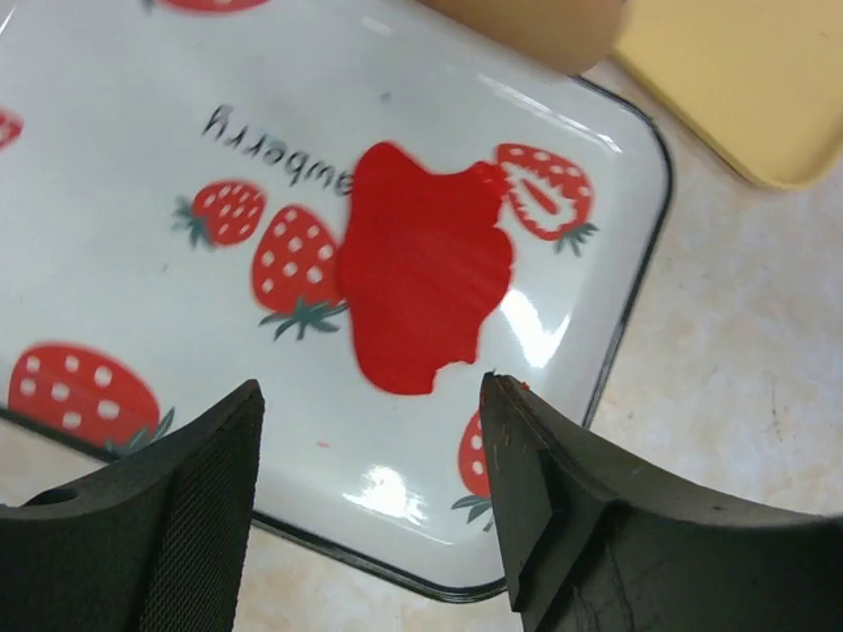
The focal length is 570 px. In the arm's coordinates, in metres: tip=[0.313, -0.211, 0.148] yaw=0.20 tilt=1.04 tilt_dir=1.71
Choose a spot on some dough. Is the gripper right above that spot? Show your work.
Dough: pixel (426, 270)
Spot straight below the gripper: (351, 399)
Error right in the picture ~ 0.036 m
Error up in the picture ~ 0.064 m
Picture right, in the arm's axes = (cos(yaw), sin(yaw)) = (cos(0.20), sin(0.20)) = (0.980, 0.199)
Picture up, in the arm's axes = (-sin(yaw), cos(yaw)) = (-0.199, 0.980)
Move = error right * picture right + error up * picture up = 0.036 * (0.980, 0.199) + 0.064 * (-0.199, 0.980) = (0.023, 0.070) m
New position = tip + move = (0.313, -0.211) + (0.023, 0.070) = (0.336, -0.141) m
Distance to move = sqrt(0.023**2 + 0.070**2) = 0.074 m
Lined up (within 0.02 m)? 0.074 >= 0.02, so no
